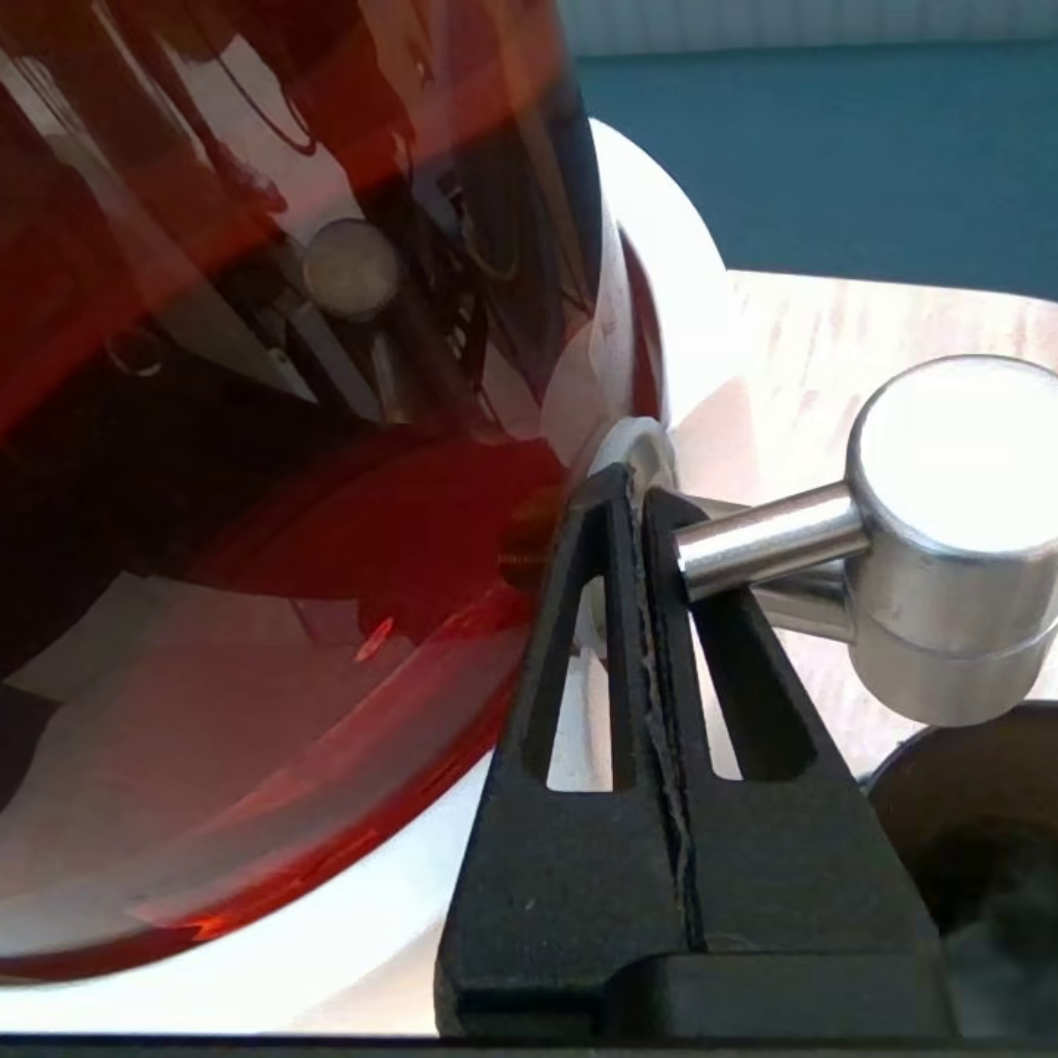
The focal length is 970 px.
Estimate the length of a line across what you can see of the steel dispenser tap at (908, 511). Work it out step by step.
Actual size ≈ 3.7 cm
Opposite edges: (839, 638), (993, 357)
Apparent size = √((993 - 839)² + (638 - 357)²) = 320 px
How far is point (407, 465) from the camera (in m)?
0.103
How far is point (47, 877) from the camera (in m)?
0.108
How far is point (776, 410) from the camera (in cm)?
43.6
